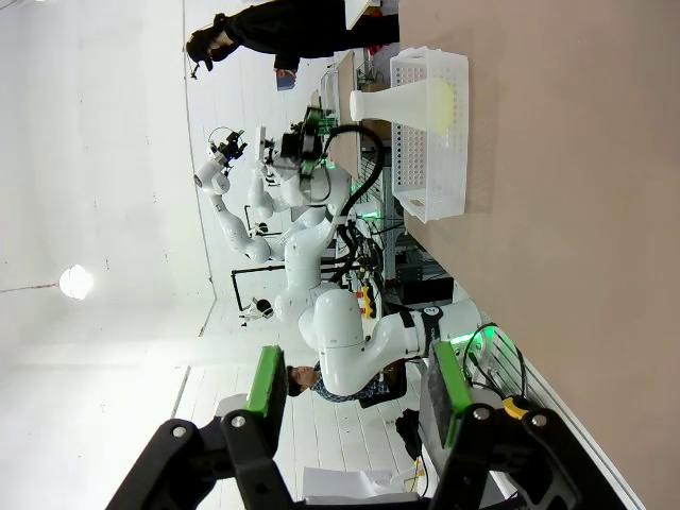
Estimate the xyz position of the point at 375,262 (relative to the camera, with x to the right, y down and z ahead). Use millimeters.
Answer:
(184, 18, 2133)

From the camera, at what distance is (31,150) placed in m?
3.924

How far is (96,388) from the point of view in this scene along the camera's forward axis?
3.305 m

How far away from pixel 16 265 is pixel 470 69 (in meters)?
5.760

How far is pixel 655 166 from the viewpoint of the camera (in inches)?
9.24

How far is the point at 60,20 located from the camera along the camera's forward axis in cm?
339.0

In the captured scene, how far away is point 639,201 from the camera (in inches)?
10.25

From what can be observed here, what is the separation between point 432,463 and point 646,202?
117.1 cm

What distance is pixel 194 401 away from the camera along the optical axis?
130.29 inches

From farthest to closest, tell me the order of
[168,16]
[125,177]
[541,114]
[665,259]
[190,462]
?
[125,177] > [168,16] > [541,114] > [665,259] > [190,462]

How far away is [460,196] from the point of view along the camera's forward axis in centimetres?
62.1

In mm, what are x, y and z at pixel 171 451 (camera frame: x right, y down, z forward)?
(-46, 51, 87)

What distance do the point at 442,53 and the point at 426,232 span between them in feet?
1.366

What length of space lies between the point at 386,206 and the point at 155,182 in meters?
3.791

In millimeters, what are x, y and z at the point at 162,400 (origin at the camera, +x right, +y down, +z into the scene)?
(-1755, 1364, 3281)

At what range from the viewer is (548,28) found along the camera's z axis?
328 mm

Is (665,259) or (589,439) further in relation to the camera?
(589,439)

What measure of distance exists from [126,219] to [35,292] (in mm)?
1833

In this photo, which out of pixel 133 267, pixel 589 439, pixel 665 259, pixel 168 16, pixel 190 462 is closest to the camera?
pixel 190 462

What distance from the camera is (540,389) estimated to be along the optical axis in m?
0.643

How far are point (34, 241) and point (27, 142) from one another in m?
1.426

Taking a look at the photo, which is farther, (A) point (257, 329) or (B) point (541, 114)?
(A) point (257, 329)

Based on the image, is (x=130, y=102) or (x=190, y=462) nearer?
(x=190, y=462)
